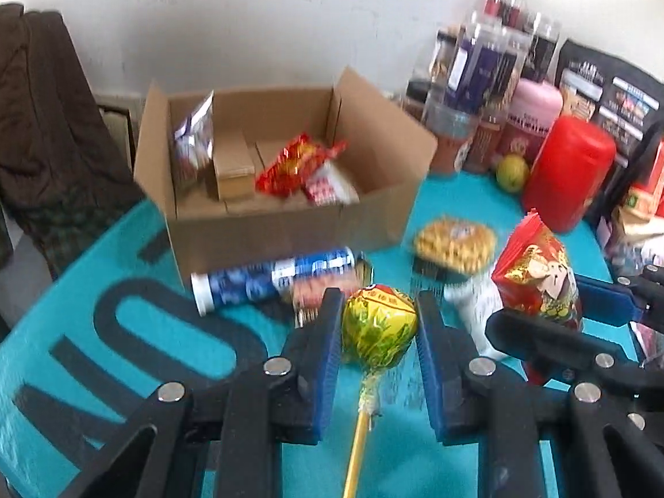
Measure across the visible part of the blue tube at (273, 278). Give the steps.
Real size ≈ 2.9 cm
Edge pixels: (271, 262), (277, 296)
Size in pixels = sqrt((277 - 271)^2 + (296 - 262)^2) = 35 px
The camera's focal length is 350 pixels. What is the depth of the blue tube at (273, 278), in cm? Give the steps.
Depth = focal length * real size / size in pixels = 350 * 2.9 / 35 = 29.0 cm
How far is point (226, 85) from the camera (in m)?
0.685
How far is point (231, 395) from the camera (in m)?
0.065
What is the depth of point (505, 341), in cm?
12.1
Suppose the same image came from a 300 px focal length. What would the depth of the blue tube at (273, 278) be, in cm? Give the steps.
Depth = focal length * real size / size in pixels = 300 * 2.9 / 35 = 24.9 cm
